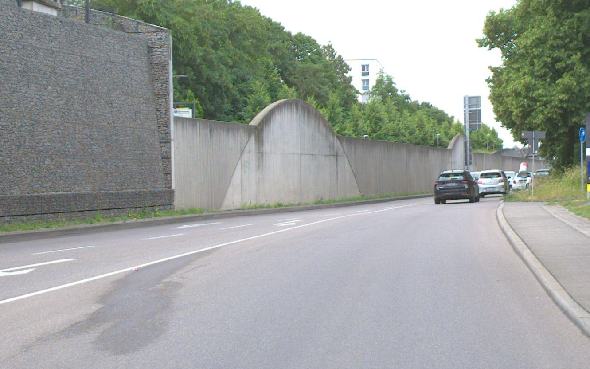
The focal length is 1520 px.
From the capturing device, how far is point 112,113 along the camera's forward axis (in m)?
44.6

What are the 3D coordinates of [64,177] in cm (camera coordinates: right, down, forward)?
(-613, -19, 4041)

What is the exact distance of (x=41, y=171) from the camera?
39.1 metres

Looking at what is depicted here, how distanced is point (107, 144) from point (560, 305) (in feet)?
95.8

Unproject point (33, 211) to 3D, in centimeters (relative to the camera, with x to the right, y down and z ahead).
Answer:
(-647, 66, 3763)

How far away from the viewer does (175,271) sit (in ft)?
71.0

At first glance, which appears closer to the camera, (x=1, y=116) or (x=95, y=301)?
(x=95, y=301)

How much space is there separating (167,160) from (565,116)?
24622mm

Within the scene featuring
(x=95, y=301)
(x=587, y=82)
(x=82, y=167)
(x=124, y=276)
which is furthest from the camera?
(x=587, y=82)

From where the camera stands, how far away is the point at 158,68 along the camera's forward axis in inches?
1936

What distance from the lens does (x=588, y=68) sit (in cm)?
6764

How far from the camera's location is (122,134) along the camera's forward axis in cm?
4514

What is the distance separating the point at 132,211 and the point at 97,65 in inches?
171

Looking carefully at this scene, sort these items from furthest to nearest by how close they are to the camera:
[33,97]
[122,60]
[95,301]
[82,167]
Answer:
[122,60] > [82,167] > [33,97] > [95,301]

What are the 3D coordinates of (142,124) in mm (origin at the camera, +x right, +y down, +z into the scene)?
(-4691, -1846, 46938)

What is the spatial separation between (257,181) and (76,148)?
57.7 ft

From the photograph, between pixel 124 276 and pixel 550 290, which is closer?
pixel 550 290

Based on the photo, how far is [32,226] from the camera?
3733cm

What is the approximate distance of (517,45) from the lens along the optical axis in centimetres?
7132

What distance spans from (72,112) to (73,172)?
169 cm

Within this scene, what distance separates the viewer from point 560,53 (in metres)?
68.5

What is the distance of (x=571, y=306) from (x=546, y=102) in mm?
52846

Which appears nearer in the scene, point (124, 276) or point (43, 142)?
point (124, 276)
